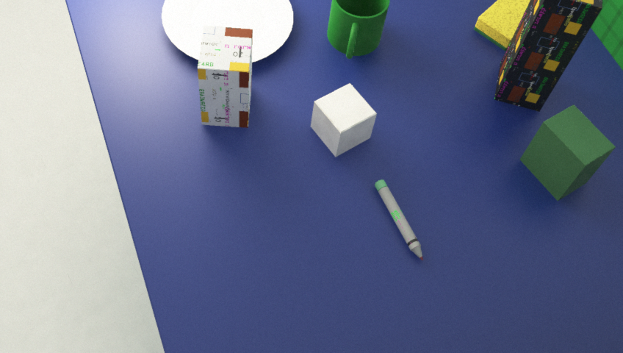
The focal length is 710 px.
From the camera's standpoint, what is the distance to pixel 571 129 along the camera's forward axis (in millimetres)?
934

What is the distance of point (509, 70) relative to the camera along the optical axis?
1010mm

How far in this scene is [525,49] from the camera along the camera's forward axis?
0.97 m

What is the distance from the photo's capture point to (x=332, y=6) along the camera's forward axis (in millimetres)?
1049

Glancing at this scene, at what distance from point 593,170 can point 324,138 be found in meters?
0.37

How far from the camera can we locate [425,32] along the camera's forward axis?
1.13 metres

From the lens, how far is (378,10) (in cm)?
109.3

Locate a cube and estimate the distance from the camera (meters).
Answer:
[342, 119], 0.950 meters

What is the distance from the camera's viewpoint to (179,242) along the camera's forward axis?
90.4cm

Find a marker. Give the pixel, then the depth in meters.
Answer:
(399, 218), 0.934 meters

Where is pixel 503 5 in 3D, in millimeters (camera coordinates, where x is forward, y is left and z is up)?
(1134, -307, 273)

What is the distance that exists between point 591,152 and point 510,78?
0.17m

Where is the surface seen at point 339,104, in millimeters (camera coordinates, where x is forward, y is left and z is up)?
(963, -38, 98)

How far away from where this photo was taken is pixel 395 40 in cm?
111.4

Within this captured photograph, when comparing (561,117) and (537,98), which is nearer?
(561,117)

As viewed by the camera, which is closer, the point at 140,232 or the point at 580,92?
the point at 140,232

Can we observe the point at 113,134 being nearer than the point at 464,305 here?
No

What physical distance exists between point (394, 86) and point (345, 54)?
9.2cm

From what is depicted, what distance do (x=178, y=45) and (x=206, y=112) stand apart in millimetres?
138

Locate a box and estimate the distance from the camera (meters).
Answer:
[566, 152], 0.924 meters
